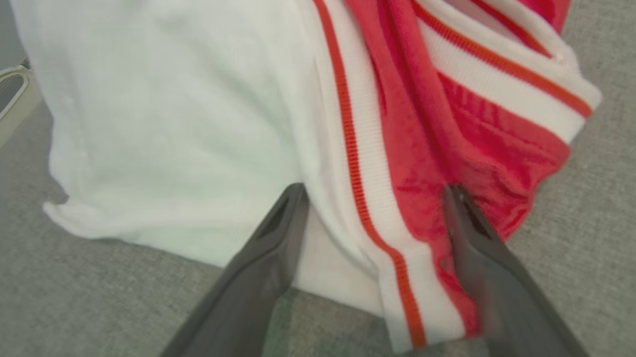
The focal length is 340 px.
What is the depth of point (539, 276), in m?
0.09
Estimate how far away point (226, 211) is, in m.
0.11
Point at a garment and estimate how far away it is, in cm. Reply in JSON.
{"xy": [256, 66], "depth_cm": 9.9}
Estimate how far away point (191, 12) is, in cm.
10.5
